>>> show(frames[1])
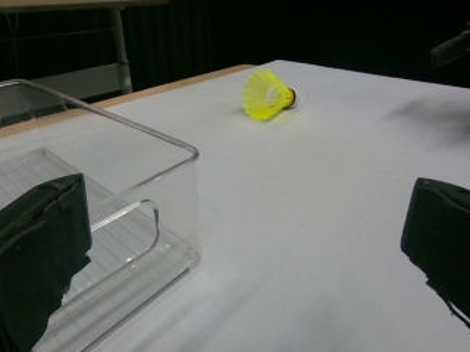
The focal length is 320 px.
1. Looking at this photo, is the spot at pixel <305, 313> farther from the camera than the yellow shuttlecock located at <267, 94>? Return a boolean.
False
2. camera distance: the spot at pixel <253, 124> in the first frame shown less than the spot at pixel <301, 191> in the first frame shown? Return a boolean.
False
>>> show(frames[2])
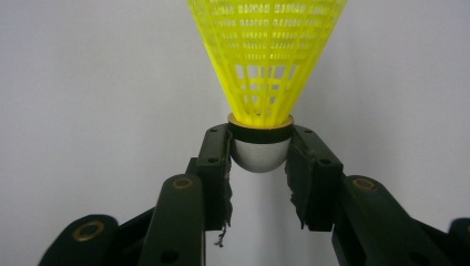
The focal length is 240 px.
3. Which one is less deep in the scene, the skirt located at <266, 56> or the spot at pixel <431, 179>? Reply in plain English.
The skirt located at <266, 56> is nearer.
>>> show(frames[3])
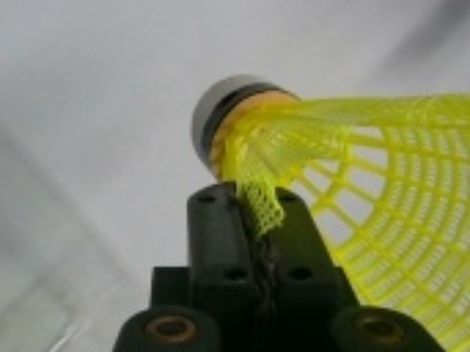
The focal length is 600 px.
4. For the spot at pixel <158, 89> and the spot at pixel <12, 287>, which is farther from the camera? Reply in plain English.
My answer is the spot at pixel <158, 89>.
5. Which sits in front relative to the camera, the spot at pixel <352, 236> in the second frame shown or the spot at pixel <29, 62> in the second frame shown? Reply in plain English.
Going with the spot at pixel <352, 236> in the second frame shown.
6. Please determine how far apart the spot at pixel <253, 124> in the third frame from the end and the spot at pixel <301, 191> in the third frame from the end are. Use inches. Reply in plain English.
Just about 6.0 inches.
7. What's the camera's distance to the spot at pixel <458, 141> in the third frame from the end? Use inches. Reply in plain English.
I'd estimate 14.8 inches.
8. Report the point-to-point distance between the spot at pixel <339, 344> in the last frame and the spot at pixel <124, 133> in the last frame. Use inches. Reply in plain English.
I'd say 9.0 inches.
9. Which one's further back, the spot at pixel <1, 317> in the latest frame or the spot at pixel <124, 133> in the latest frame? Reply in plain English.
Farther: the spot at pixel <124, 133> in the latest frame
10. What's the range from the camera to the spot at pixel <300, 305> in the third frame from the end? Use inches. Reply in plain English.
It's 7.1 inches away.
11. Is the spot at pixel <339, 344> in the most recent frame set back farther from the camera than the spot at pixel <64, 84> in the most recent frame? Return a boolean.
False
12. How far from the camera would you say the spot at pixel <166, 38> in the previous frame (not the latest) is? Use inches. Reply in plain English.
About 7.5 inches from the camera.
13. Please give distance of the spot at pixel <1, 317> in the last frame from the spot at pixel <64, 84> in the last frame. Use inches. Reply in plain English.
Estimated: 4.4 inches.
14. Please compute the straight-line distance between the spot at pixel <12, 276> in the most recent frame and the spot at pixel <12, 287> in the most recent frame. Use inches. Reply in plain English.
~0.2 inches
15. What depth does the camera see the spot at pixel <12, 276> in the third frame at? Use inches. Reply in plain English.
Approximately 9.7 inches.
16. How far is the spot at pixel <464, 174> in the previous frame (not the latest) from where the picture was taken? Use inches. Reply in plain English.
7.3 inches.
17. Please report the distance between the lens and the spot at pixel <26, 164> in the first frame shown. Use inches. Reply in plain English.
Somewhere near 12.0 inches.
